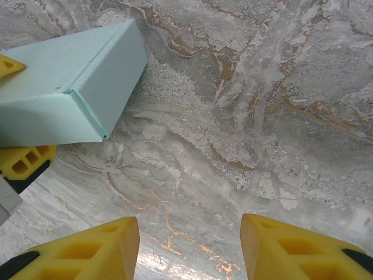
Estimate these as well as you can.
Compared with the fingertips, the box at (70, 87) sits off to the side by 70 millimetres left.
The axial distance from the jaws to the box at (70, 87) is 65 millimetres.
